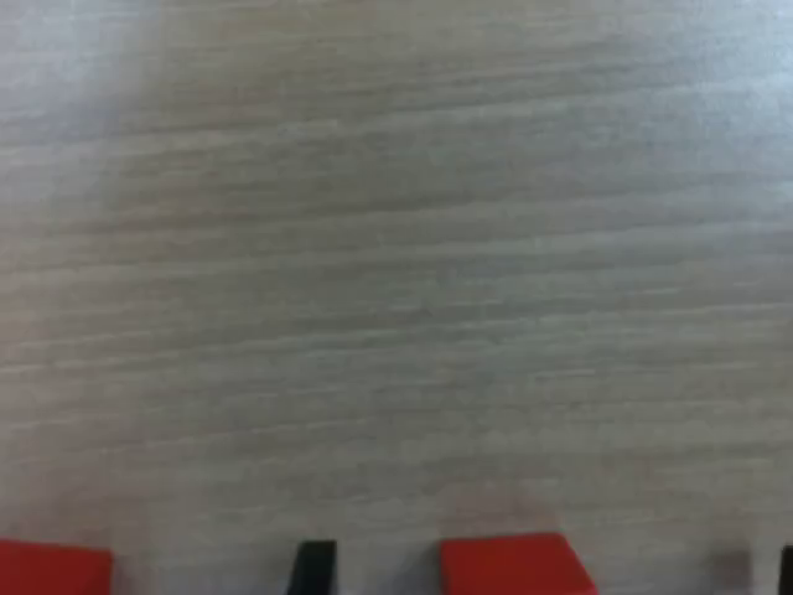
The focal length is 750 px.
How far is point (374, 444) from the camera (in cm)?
15.3
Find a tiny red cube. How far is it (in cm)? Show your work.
Pixel: (518, 564)
Opposite edges: (441, 564), (580, 564)
Size in pixels = 580 − 441 = 139 px
Physical size ≈ 2.6 cm
Distance from the camera = focal length × physical size ÷ size in pixels = 750 × 2.6 ÷ 139 = 14.0 cm
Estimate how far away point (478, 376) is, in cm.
15.3
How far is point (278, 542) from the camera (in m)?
0.15
